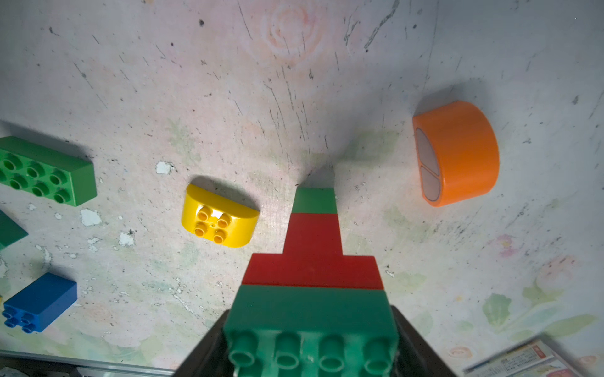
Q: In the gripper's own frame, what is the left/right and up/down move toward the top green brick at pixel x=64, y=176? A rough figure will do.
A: left by 18cm / up by 3cm
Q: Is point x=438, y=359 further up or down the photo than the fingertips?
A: down
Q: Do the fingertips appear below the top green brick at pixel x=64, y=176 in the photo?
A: yes
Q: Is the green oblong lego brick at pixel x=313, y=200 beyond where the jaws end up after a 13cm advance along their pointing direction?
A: no
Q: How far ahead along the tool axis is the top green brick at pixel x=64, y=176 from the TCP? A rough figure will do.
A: approx. 8cm
